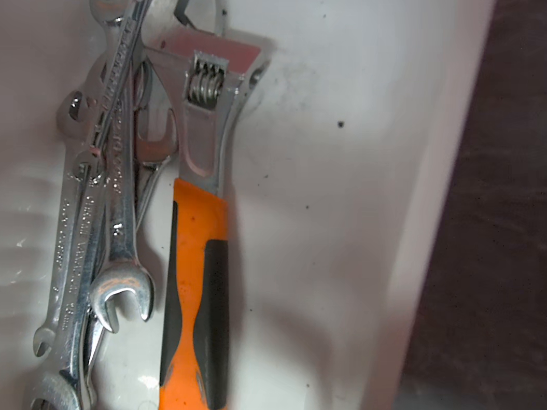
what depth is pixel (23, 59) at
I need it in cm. 13.5 centimetres
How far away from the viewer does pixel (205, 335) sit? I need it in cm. 12.3 centimetres
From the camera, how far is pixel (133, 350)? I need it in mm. 142 millimetres
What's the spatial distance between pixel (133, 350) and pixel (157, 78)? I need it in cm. 11.1 centimetres
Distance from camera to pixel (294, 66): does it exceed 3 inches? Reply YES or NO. YES
